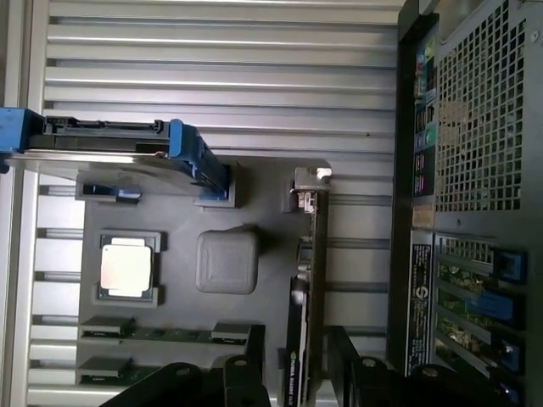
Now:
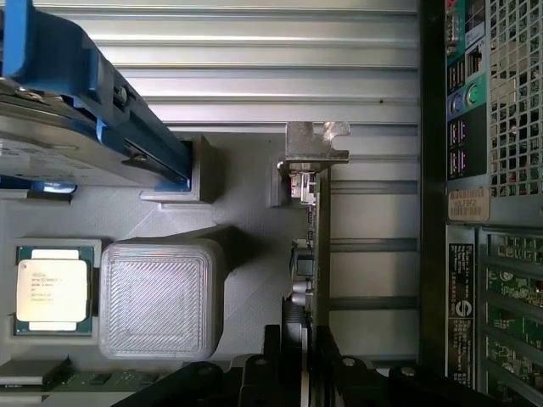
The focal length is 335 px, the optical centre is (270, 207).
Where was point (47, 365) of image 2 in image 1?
[122, 320]
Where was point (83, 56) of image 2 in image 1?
[196, 140]
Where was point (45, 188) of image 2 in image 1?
[119, 194]
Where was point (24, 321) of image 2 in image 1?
[105, 288]
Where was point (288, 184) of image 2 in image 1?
[296, 198]
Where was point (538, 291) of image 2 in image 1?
[478, 281]
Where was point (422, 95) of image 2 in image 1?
[396, 133]
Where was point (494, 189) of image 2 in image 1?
[437, 206]
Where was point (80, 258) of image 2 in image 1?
[145, 245]
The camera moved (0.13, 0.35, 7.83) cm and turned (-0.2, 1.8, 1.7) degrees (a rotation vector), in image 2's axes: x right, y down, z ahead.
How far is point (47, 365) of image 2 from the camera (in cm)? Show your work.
Same point in image 1: (122, 320)
Lens distortion: small
Without the rotation = (122, 320) rotated by (0.2, -1.8, -1.7) degrees = (113, 325)
Shift in x = 113 - 47 = 66 px
Pixels from centre = 113 - 270 = -157 px
Depth = (focal length · move right - pixels from centre · move ahead) / shift = (335 · 0.13 - (-157) · 7.83) / 66 = (43.55 - (-1229.31)) / 66 = 1272.86 / 66 = 19.3 cm
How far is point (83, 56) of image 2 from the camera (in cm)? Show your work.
Same point in image 1: (196, 140)
Lens distortion: small
Without the rotation = (196, 140) rotated by (0.2, -1.8, -1.7) degrees = (183, 141)
Shift in x = 183 - 83 = 100 px
Pixels from centre = 183 - 270 = -87 px
Depth = (focal length · move right - pixels from centre · move ahead) / shift = (335 · 0.13 - (-87) · 7.83) / 100 = (43.55 - (-681.21)) / 100 = 724.76 / 100 = 7.2 cm
